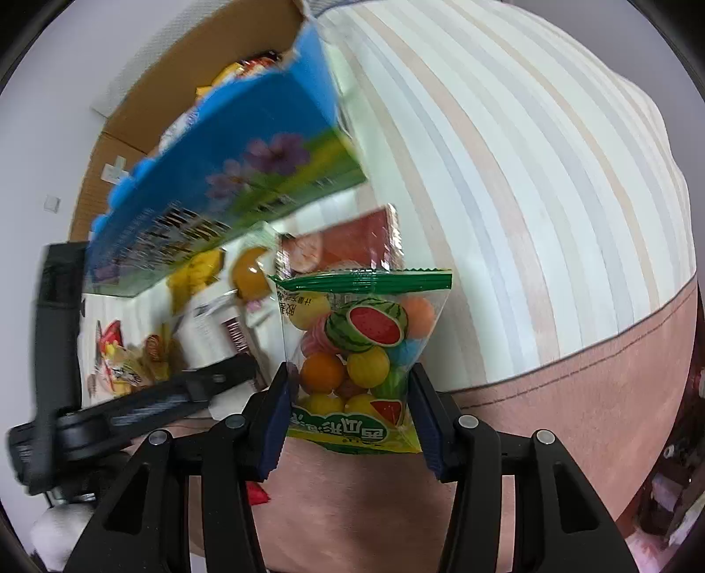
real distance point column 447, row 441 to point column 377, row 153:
0.164 m
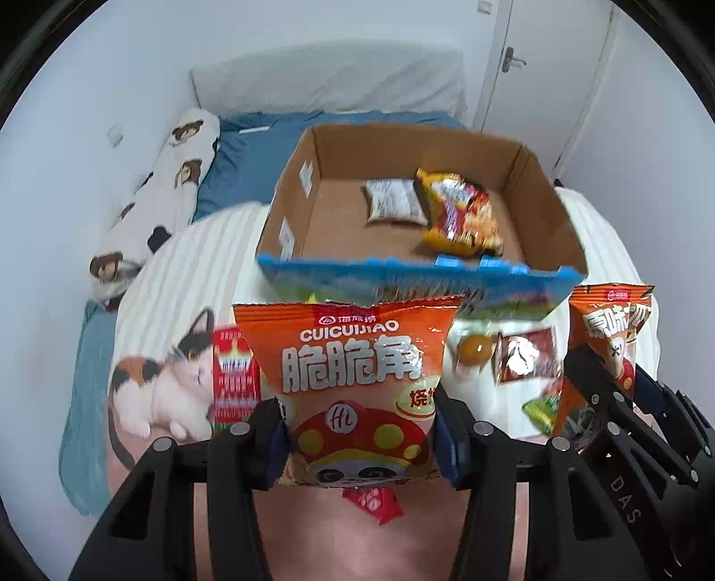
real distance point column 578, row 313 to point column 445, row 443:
0.091 m
